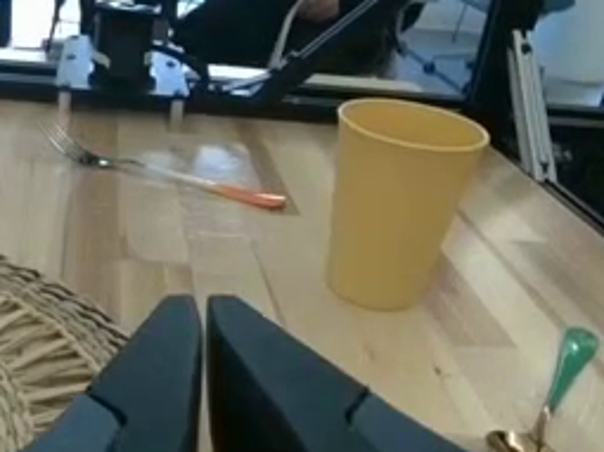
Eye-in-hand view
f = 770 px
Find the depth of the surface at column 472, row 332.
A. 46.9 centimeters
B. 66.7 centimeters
A. 46.9 centimeters

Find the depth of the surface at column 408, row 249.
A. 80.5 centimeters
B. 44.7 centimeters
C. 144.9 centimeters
B. 44.7 centimeters

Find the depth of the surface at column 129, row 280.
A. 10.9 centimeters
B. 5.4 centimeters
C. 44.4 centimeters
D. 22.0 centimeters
C. 44.4 centimeters

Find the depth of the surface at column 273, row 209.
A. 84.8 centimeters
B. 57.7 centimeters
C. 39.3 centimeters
B. 57.7 centimeters

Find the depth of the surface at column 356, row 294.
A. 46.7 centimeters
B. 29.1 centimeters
A. 46.7 centimeters

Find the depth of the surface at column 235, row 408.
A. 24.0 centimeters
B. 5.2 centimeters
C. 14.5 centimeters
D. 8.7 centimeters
D. 8.7 centimeters

